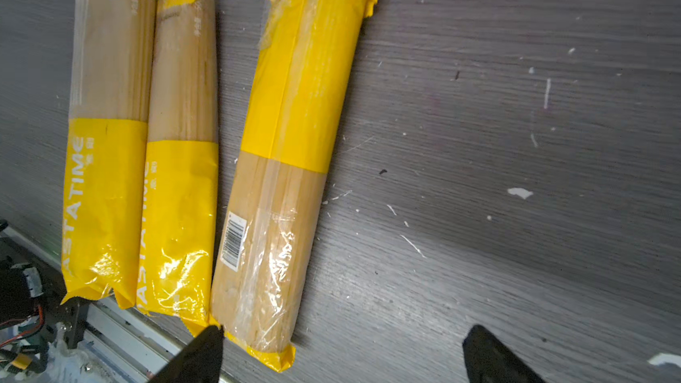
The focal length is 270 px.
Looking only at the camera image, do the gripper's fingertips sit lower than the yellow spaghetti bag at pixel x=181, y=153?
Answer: Yes.
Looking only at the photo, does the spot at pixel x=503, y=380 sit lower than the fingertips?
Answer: Yes.
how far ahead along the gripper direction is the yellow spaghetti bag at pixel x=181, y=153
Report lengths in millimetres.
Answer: 149 mm ahead.
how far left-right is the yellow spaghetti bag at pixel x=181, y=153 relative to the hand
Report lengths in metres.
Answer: About 0.132 m left.
